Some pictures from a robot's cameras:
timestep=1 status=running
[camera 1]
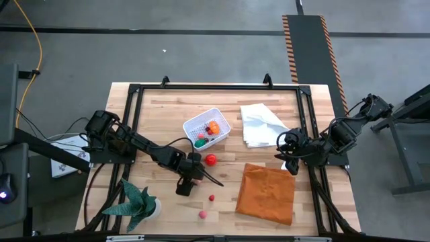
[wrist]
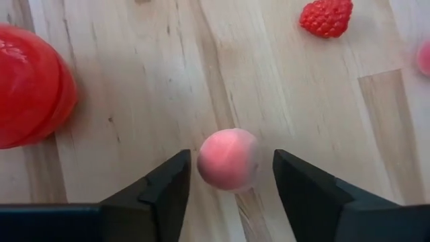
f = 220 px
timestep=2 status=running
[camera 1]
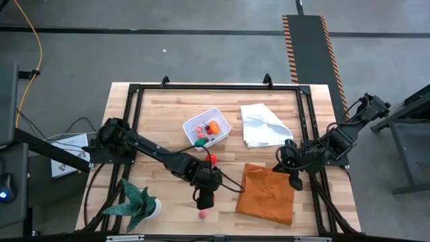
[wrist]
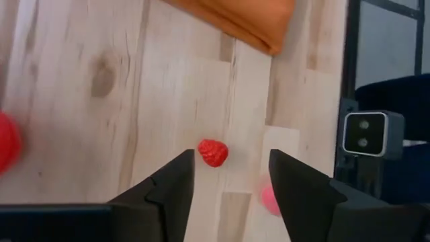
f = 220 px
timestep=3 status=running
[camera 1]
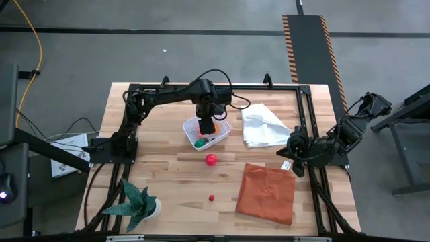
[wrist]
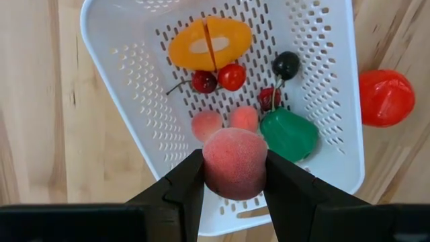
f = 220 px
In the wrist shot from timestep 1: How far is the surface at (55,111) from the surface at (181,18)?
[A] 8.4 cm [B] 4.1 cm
A

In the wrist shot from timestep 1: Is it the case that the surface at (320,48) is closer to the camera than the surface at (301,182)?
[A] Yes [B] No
B

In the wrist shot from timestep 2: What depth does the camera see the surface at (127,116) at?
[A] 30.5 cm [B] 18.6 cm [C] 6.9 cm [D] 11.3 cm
B

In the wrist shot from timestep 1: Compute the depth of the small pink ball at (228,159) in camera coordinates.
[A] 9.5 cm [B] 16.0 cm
A

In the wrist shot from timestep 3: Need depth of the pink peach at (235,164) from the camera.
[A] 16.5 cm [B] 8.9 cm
B

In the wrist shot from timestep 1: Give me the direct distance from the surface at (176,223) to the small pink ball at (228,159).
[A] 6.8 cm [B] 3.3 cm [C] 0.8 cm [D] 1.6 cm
B

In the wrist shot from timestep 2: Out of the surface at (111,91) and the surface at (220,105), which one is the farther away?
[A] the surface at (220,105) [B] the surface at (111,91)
A

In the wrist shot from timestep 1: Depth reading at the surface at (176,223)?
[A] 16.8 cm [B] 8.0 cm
B

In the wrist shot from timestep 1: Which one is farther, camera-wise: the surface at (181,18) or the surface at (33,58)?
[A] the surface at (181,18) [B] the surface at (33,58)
A

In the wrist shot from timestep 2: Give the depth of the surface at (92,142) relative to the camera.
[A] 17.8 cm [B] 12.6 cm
A

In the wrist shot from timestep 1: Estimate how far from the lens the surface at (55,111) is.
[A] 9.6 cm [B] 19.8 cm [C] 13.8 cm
A

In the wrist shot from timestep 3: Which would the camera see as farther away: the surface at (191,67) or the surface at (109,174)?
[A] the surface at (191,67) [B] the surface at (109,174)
B

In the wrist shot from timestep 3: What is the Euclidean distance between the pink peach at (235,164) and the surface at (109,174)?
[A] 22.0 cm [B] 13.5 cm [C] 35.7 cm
A

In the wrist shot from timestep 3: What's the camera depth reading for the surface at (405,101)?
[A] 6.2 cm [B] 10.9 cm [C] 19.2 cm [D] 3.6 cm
C

